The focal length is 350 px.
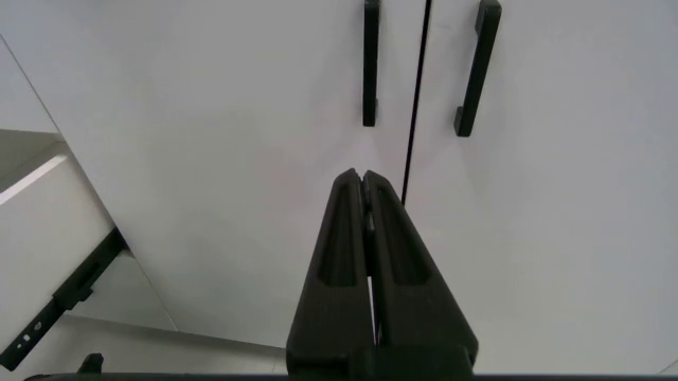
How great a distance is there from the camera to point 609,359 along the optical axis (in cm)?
51.4

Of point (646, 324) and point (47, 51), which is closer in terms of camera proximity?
point (47, 51)

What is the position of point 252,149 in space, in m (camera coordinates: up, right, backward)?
(0.044, -0.088, -0.363)

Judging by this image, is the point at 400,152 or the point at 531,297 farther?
the point at 531,297

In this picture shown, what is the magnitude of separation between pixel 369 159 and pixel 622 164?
23.7cm

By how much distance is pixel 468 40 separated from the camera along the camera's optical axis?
0.27 meters

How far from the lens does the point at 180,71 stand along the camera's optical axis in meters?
0.32

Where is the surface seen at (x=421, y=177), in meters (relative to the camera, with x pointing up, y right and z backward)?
(0.015, 0.089, -0.360)

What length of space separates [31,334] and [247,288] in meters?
0.26

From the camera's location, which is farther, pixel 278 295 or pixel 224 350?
pixel 224 350

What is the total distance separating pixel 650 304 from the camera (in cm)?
42.7

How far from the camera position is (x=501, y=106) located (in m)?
0.30

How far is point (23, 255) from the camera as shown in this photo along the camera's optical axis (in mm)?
387

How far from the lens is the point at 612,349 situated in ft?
1.63

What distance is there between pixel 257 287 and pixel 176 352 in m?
0.33

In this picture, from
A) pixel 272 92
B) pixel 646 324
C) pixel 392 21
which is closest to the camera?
pixel 392 21

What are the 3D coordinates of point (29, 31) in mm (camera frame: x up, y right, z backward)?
(150, -285, -317)

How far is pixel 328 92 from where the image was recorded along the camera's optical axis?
313 millimetres

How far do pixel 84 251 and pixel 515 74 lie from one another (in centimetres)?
55.1

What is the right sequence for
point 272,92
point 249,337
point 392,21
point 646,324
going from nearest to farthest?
point 392,21 → point 272,92 → point 646,324 → point 249,337

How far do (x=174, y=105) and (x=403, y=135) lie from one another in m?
0.23

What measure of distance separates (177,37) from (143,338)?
25.68 inches

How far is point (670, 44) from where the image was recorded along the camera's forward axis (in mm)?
253
